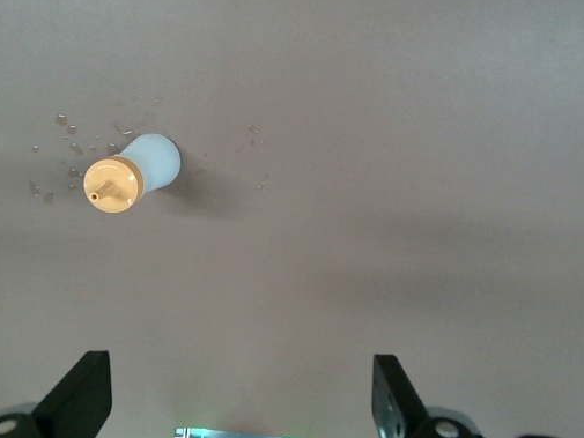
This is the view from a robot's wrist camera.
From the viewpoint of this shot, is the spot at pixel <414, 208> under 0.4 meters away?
nope
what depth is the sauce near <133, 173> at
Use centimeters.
42.0 centimeters
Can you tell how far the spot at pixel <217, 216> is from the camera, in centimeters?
60.0 centimeters
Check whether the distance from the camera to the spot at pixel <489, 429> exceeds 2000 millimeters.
nope
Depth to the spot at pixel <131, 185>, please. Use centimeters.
42.1 centimeters
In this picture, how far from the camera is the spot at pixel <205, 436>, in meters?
0.700 meters
